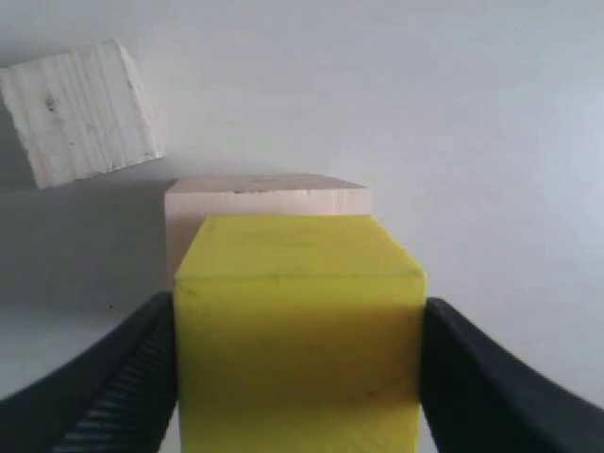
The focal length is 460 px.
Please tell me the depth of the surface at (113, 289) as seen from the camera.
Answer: I'd say 24.7 centimeters.
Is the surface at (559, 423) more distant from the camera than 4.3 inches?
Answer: No
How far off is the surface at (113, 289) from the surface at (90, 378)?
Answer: 18.2 centimeters
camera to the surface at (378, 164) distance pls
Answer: Somewhere near 26.3 centimeters.
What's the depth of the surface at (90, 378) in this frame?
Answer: Depth: 7.7 centimeters.
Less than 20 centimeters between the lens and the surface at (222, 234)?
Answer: Yes
